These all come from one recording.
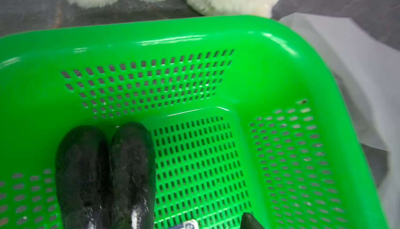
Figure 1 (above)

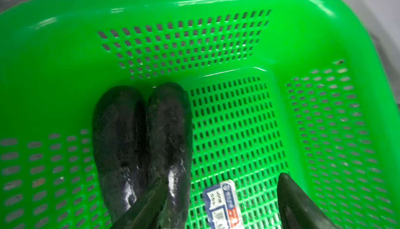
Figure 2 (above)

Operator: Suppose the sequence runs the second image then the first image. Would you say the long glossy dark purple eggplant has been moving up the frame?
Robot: No
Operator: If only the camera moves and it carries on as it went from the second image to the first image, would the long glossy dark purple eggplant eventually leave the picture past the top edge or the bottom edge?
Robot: The bottom edge
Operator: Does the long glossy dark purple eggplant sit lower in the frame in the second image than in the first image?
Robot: No
